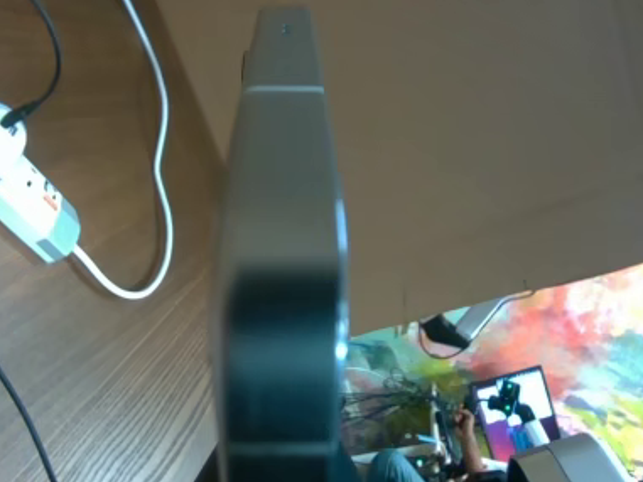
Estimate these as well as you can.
**Checking: how far is point (404, 374) from my camera right now?**
2.61 m

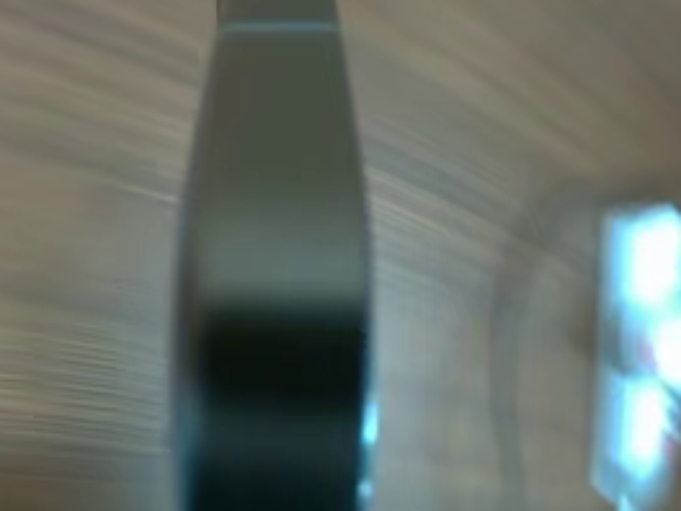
**Checking: how far is point (148, 308) from my camera right now?**
0.34 m

